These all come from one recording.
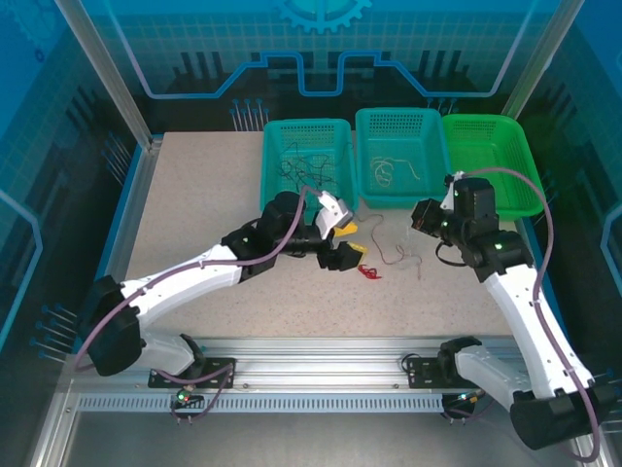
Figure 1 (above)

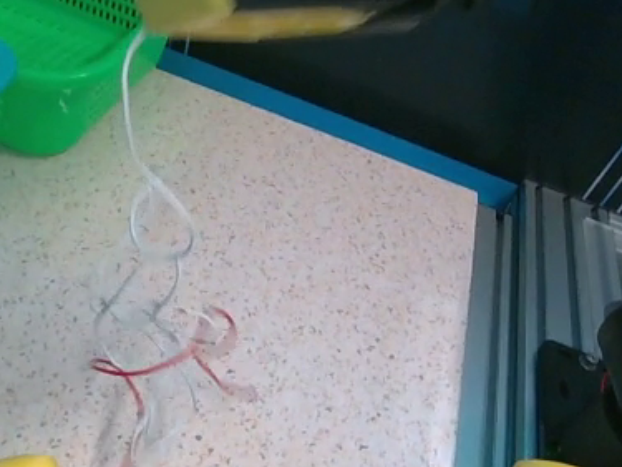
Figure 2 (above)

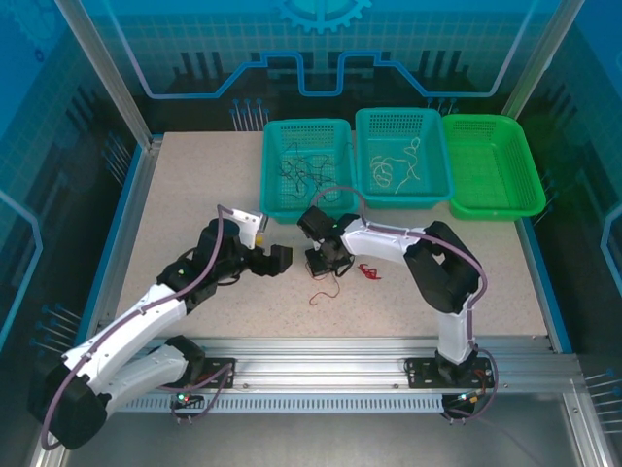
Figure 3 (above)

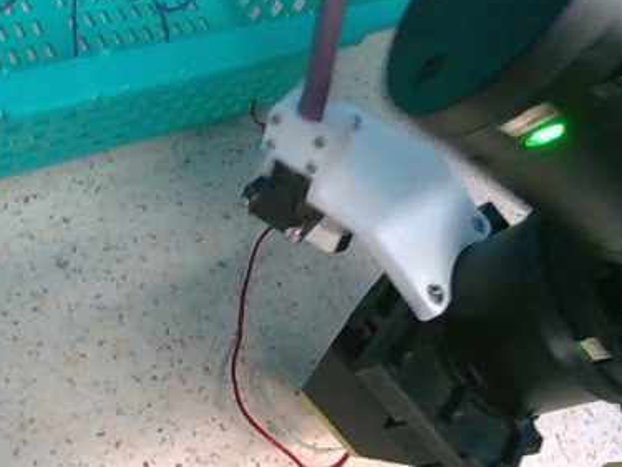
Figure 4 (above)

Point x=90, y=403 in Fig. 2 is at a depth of 35.9 centimetres.
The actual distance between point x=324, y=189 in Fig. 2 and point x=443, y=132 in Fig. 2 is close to 16.6 centimetres.
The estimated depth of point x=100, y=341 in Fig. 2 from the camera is 38.9 centimetres.
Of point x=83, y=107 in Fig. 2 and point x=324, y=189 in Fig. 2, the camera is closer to point x=83, y=107 in Fig. 2.
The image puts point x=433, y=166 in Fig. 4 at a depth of 19.6 centimetres.
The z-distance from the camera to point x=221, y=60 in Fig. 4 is 21.9 centimetres.
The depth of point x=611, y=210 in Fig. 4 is 12.0 centimetres.
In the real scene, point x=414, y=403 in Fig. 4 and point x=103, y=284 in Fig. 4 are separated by 15.3 centimetres, point to point.
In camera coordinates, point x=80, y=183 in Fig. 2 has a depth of 47.9 centimetres.
